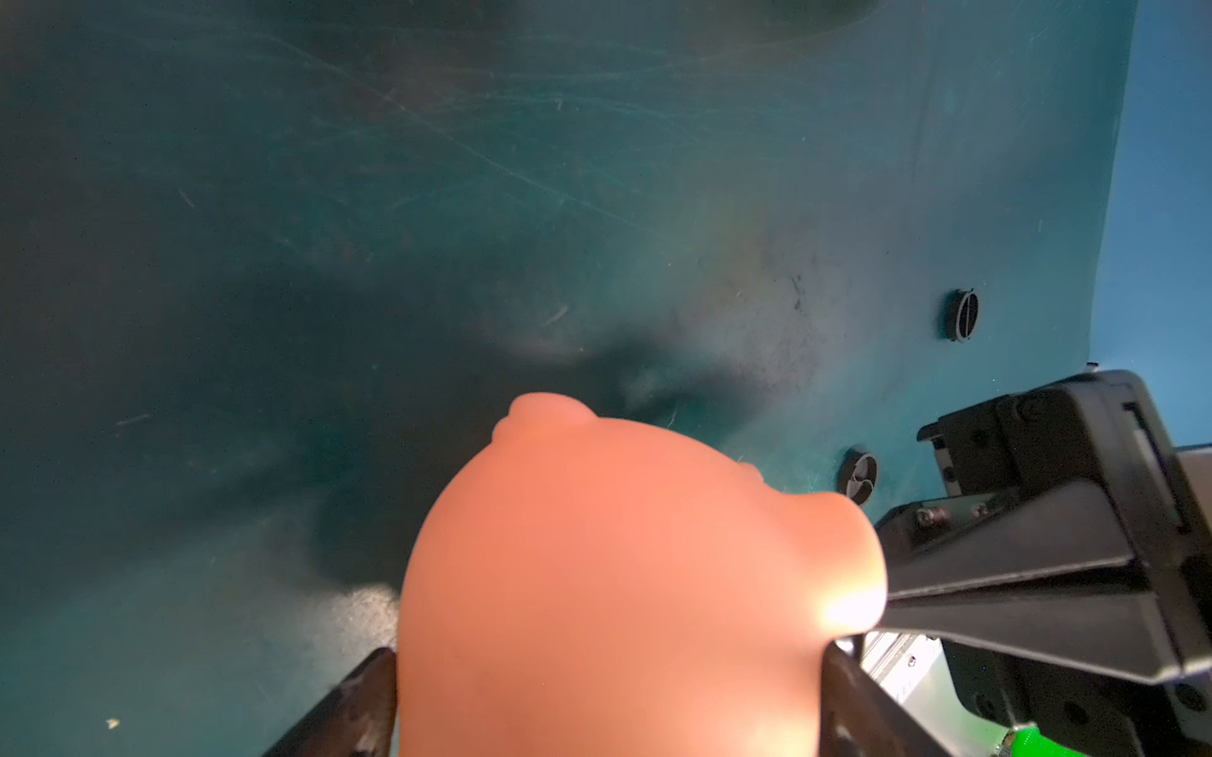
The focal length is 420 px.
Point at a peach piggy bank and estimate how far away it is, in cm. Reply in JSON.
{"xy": [629, 597], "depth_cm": 8.0}
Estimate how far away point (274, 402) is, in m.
0.112
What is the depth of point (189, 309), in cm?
10.0
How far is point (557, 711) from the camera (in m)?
0.075
